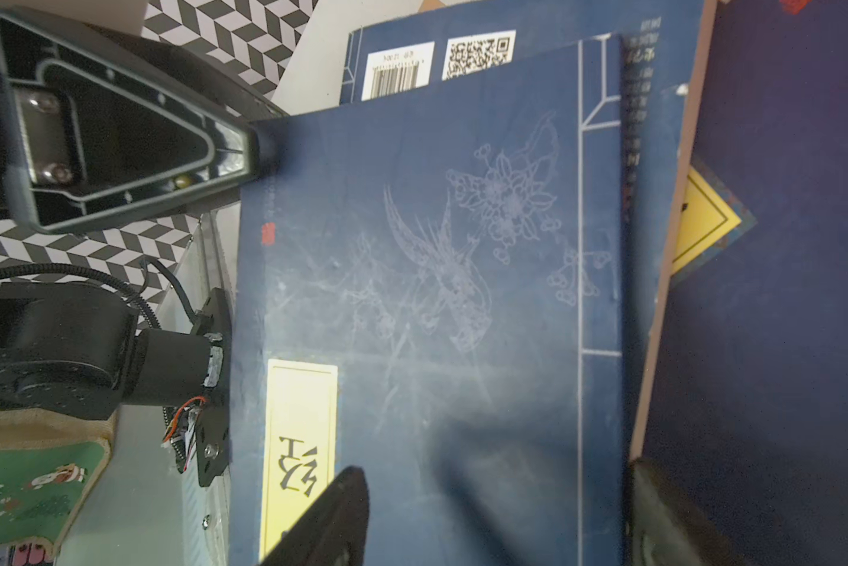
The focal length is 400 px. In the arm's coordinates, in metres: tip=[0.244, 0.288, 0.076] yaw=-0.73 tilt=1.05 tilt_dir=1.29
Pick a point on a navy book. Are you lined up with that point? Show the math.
Navy book: at (829, 429)
Where the gripper would land if it went straight down: (482, 480)
Offset right in the image ≈ 0.073 m
Offset up in the image ≈ 0.010 m
Image right, in the arm's axes = (cos(yaw), sin(yaw)) = (cos(-0.73), sin(-0.73)) = (0.745, -0.667)
Image up, in the arm's axes = (-sin(yaw), cos(yaw)) = (0.667, 0.745)
Move = offset right · image right + offset up · image up = 0.073 · (0.745, -0.667) + 0.010 · (0.667, 0.745) = (0.061, -0.041) m
New position = tip + move = (0.244, 0.288) + (0.061, -0.041) = (0.305, 0.247) m
Distance to move = √(0.061² + (-0.041)²) = 0.073 m
Lined up (within 0.02 m)? 0.073 ≥ 0.02, so no
